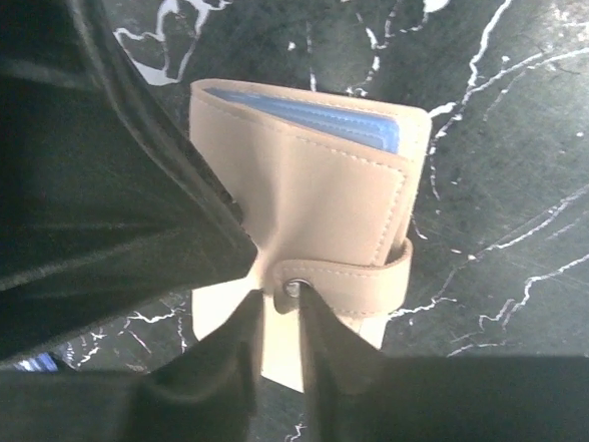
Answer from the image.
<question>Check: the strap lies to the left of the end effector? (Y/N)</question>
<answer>N</answer>
